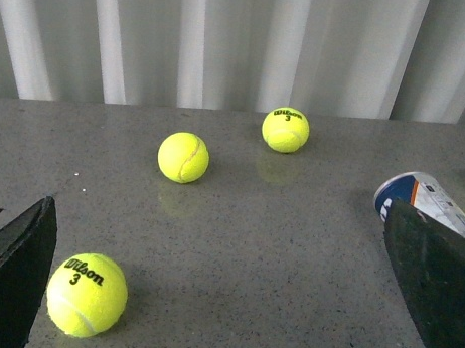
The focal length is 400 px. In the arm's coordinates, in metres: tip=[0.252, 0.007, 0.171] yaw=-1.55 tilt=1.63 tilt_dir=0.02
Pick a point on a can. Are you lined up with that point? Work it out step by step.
Can: at (423, 196)
Spot straight below the gripper: below the picture
Error right in the picture ~ 0.232 m
Error up in the picture ~ 0.233 m
Picture right, in the arm's axes = (cos(yaw), sin(yaw)) = (cos(-1.55), sin(-1.55)) = (0.021, -1.000)
Picture up, in the arm's axes = (-sin(yaw), cos(yaw)) = (1.000, 0.021)
Move = error right * picture right + error up * picture up = 0.232 * (0.021, -1.000) + 0.233 * (1.000, 0.021) = (0.238, -0.227) m
Goal = tip + move = (0.252, 0.007) + (0.238, -0.227) = (0.490, -0.220) m
Length of the move = sqrt(0.238**2 + (-0.227)**2) = 0.329 m
Lined up (within 0.02 m)? 0.329 >= 0.02, so no
